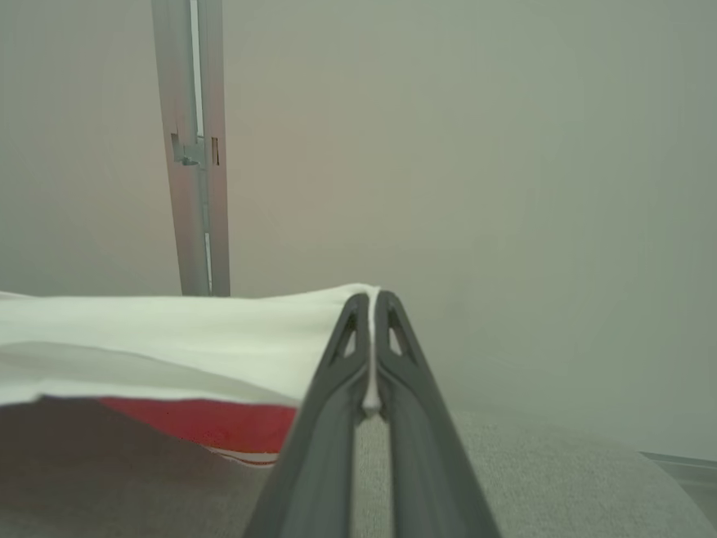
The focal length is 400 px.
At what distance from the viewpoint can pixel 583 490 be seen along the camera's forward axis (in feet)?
0.833

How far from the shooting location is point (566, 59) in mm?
398

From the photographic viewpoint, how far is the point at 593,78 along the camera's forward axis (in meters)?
0.402

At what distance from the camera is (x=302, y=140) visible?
1.534ft

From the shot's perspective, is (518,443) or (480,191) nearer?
(518,443)

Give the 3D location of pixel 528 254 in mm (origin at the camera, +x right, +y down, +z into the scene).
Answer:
(210, -18, 496)

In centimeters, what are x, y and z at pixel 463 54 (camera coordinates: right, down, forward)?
(10.8, -22.2, 41.5)

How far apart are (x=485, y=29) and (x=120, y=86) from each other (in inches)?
15.93

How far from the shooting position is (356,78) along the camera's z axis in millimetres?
436

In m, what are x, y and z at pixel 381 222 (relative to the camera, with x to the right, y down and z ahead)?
(0.029, -0.058, 0.503)

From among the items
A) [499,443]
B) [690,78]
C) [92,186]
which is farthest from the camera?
[92,186]

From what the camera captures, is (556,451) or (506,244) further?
(506,244)

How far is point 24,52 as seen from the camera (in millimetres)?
446

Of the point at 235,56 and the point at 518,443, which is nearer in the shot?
the point at 518,443

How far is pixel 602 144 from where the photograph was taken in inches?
16.95

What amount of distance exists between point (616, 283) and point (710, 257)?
110 mm

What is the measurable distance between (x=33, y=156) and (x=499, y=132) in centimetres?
57.1

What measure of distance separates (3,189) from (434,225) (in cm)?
57.0

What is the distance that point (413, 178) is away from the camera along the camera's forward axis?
1.567ft

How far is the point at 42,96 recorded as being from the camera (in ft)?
1.530

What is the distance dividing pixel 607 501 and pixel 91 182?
616 mm

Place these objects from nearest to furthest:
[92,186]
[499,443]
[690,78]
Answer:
[499,443] → [690,78] → [92,186]

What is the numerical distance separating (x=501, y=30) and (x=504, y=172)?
0.473 feet
